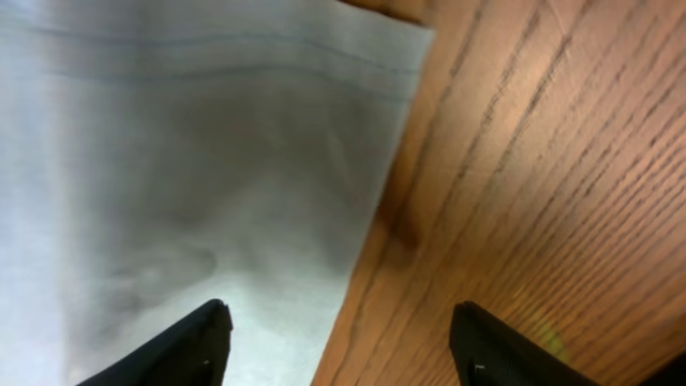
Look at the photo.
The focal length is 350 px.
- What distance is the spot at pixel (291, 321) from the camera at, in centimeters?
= 13.1
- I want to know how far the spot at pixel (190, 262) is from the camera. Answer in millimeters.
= 114
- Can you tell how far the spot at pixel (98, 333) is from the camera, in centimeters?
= 13.6
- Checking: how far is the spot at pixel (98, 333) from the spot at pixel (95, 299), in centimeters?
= 2.2
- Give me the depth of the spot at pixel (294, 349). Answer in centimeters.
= 14.1
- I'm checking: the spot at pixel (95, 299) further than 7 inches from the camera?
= no
